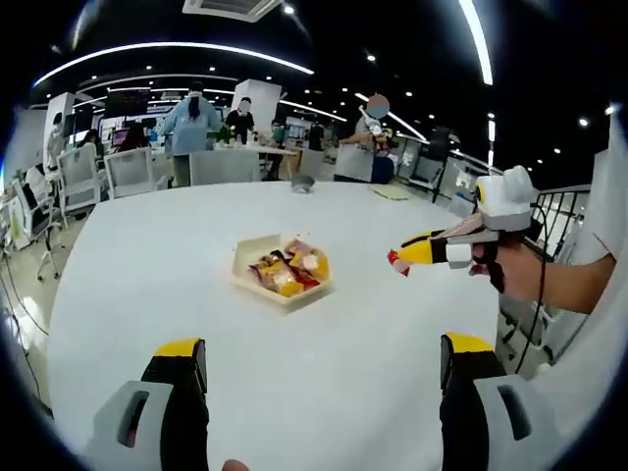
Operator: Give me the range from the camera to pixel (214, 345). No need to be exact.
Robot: Estimated at 24 cm.
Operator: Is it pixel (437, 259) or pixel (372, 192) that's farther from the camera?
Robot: Farther: pixel (372, 192)
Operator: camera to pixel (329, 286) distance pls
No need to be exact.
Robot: Roughly 42 cm from the viewpoint.
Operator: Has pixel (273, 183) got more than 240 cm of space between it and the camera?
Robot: No.
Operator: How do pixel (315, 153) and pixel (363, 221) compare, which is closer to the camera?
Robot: Should be pixel (363, 221).
